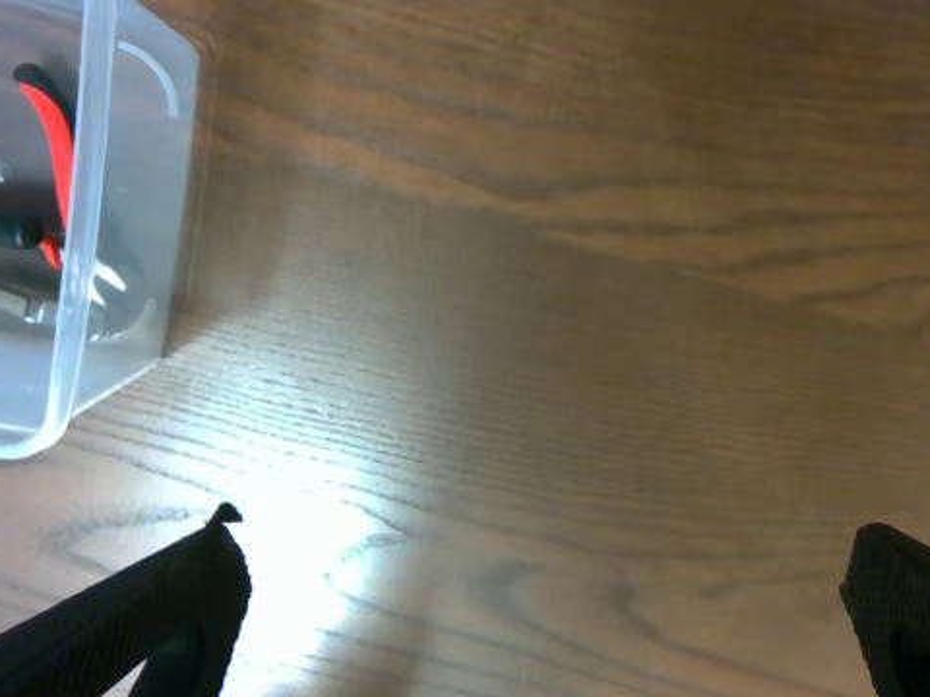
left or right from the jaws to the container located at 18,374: Left
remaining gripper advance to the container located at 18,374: 21 cm
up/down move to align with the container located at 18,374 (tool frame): Down: 7 cm
